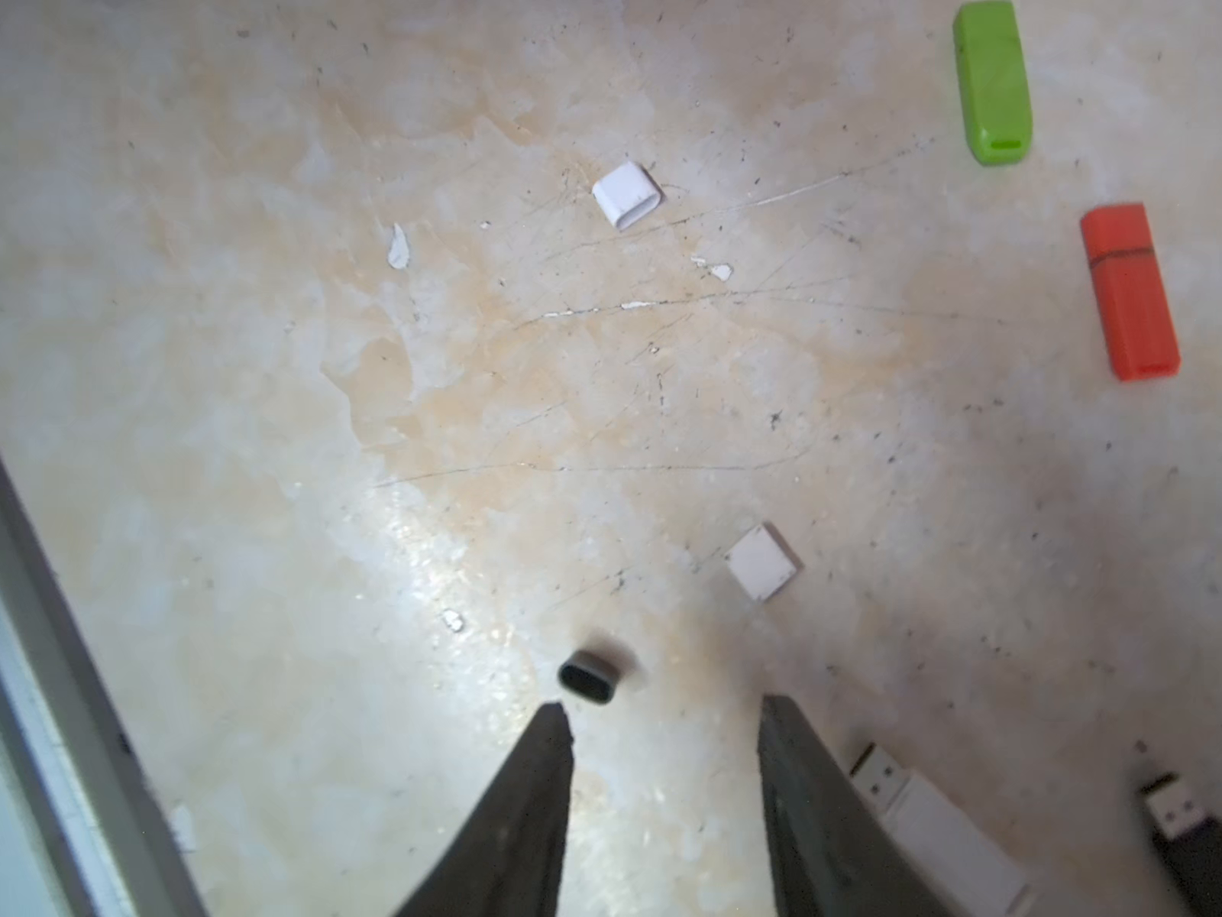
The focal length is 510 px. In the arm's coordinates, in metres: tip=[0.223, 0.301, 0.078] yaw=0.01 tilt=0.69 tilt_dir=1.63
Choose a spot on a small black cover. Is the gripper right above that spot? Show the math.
Small black cover: pixel (590, 678)
Going straight down, the gripper lands at: (668, 674)
Gap right in the image: about -0.023 m
Gap up in the image: about 0.000 m
Image right, in the arm's axes = (cos(yaw), sin(yaw)) = (cos(0.01), sin(0.01)) = (1.000, 0.010)
Image up, in the arm's axes = (-sin(yaw), cos(yaw)) = (-0.010, 1.000)
Move = gap right * image right + gap up * image up = -0.023 * (1.000, 0.010) + 0.000 * (-0.010, 1.000) = (-0.023, 0.000) m
Goal = tip + move = (0.223, 0.301) + (-0.023, 0.000) = (0.200, 0.301) m
Distance to move = sqrt((-0.023)^2 + 0.000^2) = 0.023 m
Lined up (within 0.02 m)? 0.023 >= 0.02, so no
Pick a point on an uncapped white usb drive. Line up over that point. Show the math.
Uncapped white usb drive: pixel (945, 827)
Going straight down, the gripper lands at: (668, 674)
Gap right in the image: about 0.081 m
Gap up in the image: about -0.037 m
Image right, in the arm's axes = (cos(yaw), sin(yaw)) = (cos(0.01), sin(0.01)) = (1.000, 0.010)
Image up, in the arm's axes = (-sin(yaw), cos(yaw)) = (-0.010, 1.000)
Move = gap right * image right + gap up * image up = 0.081 * (1.000, 0.010) + (-0.037) * (-0.010, 1.000) = (0.081, -0.036) m
Goal = tip + move = (0.223, 0.301) + (0.081, -0.036) = (0.304, 0.265) m
Distance to move = sqrt(0.081^2 + (-0.036)^2) = 0.089 m
Lined up already (within 0.02 m)? 0.089 >= 0.02, so no
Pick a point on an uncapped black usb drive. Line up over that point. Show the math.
Uncapped black usb drive: pixel (1209, 861)
Going straight down, the gripper lands at: (668, 674)
Gap right in the image: about 0.150 m
Gap up in the image: about -0.042 m
Image right, in the arm's axes = (cos(yaw), sin(yaw)) = (cos(0.01), sin(0.01)) = (1.000, 0.010)
Image up, in the arm's axes = (-sin(yaw), cos(yaw)) = (-0.010, 1.000)
Move = gap right * image right + gap up * image up = 0.150 * (1.000, 0.010) + (-0.042) * (-0.010, 1.000) = (0.150, -0.041) m
Goal = tip + move = (0.223, 0.301) + (0.150, -0.041) = (0.373, 0.260) m
Distance to move = sqrt(0.150^2 + (-0.041)^2) = 0.156 m
Lined up already (within 0.02 m)? 0.156 >= 0.02, so no
